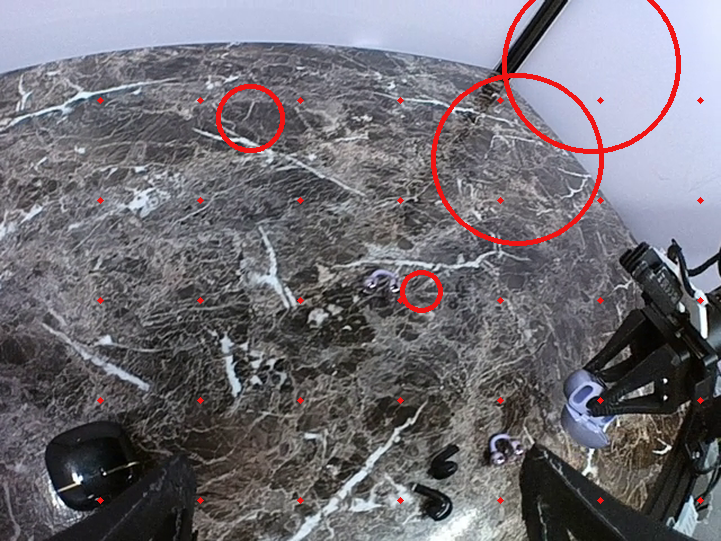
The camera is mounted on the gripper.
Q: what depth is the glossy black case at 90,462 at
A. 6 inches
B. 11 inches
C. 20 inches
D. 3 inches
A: A.
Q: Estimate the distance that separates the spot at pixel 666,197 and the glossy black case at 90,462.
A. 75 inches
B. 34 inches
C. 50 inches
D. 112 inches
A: B.
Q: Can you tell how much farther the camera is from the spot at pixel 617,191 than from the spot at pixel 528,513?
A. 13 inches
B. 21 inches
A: B.
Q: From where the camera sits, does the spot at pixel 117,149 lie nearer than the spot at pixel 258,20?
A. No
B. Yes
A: B.
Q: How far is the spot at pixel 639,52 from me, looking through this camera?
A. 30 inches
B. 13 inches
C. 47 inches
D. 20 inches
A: D.
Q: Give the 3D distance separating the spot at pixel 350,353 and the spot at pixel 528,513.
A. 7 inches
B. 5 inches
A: A.
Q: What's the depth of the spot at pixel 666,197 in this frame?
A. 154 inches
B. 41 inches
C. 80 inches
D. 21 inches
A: D.
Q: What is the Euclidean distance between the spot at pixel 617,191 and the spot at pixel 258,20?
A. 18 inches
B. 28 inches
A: B.
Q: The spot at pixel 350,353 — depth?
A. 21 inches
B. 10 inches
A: B.
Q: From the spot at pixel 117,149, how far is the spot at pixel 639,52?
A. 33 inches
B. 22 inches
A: A.
